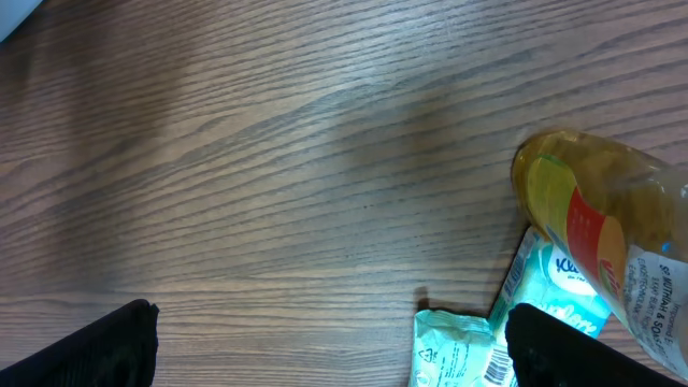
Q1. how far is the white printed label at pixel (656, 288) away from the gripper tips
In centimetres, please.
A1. The separation between the fingertips and the white printed label at pixel (656, 288) measures 8.1 cm.

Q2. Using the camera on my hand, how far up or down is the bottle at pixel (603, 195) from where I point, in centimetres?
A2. The gripper's vertical error to the bottle at pixel (603, 195), expressed in its own frame, is 2.2 cm up.

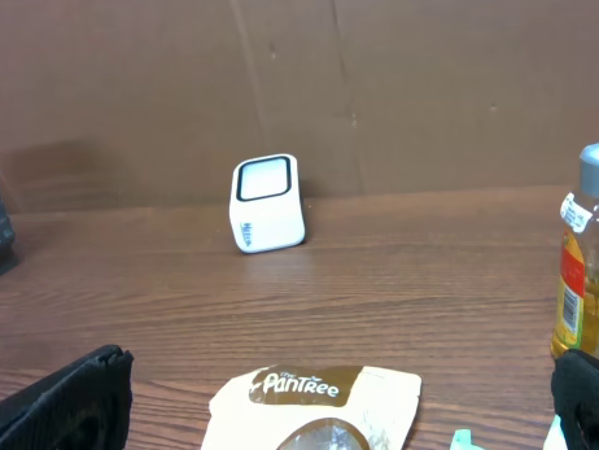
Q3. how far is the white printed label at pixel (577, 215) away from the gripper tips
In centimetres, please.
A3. The separation between the fingertips and the white printed label at pixel (577, 215) measures 20.8 cm.

